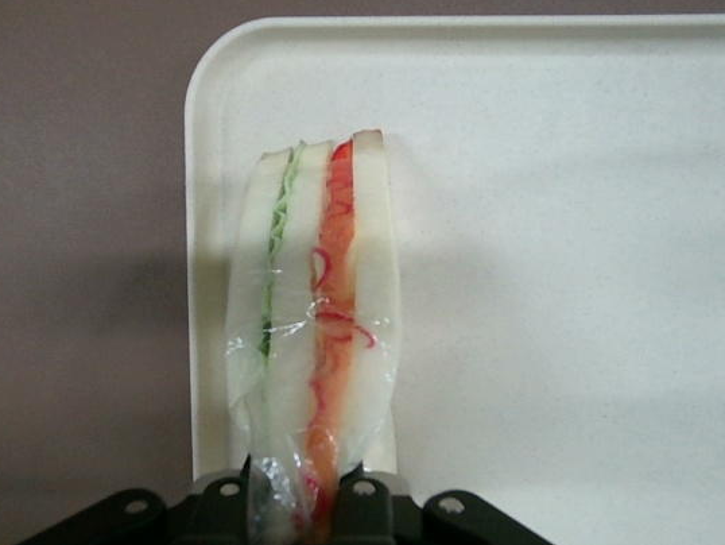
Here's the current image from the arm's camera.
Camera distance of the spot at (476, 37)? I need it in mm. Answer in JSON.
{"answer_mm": 189}
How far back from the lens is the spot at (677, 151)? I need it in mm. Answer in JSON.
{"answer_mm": 188}
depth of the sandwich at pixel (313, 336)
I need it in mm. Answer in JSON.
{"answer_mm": 138}
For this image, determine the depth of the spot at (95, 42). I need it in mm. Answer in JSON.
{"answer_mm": 202}
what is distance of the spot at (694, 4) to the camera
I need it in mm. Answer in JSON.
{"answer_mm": 184}
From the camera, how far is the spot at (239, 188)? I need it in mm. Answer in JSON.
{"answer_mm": 201}
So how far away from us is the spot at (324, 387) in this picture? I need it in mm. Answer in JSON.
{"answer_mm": 129}
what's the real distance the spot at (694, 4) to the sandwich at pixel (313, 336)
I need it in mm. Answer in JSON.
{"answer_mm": 174}
